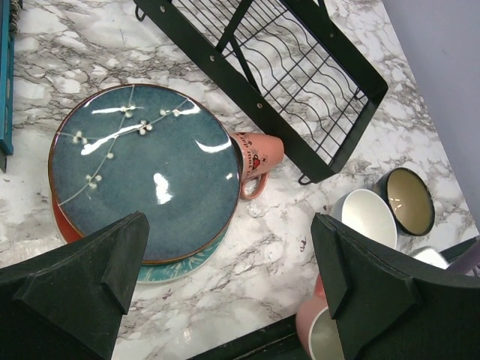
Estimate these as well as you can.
Tell me the coordinates of the pink mug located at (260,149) in the camera's frame of reference, where the axes are x right, y down, z forward, in centimetres. Answer: (2.4, -4.6, 39.8)
